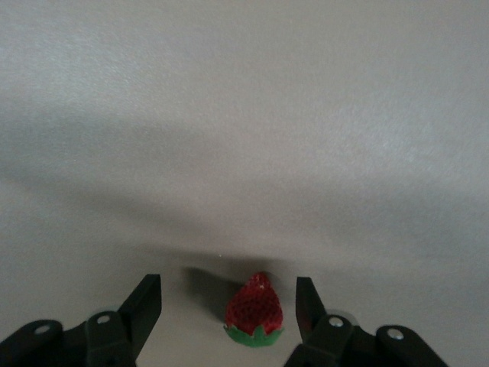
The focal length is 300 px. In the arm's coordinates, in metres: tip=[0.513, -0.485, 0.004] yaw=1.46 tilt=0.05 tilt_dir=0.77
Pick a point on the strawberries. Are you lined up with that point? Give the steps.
Strawberries: at (256, 312)
Spot straight below the gripper: (228, 298)
Gap right in the picture ≈ 0.014 m
Gap up in the picture ≈ -0.003 m
Picture right, in the arm's axes = (cos(yaw), sin(yaw)) = (cos(1.46), sin(1.46)) = (0.111, 0.994)
Picture up, in the arm's axes = (-sin(yaw), cos(yaw)) = (-0.994, 0.111)
Move = gap right * picture right + gap up * picture up = 0.014 * (0.111, 0.994) + (-0.003) * (-0.994, 0.111) = (0.005, 0.014) m
Goal = tip + move = (0.513, -0.485) + (0.005, 0.014) = (0.518, -0.471) m
Length of the move = sqrt(0.005^2 + 0.014^2) = 0.015 m
Lined up (within 0.02 m)? 0.015 < 0.02, so yes
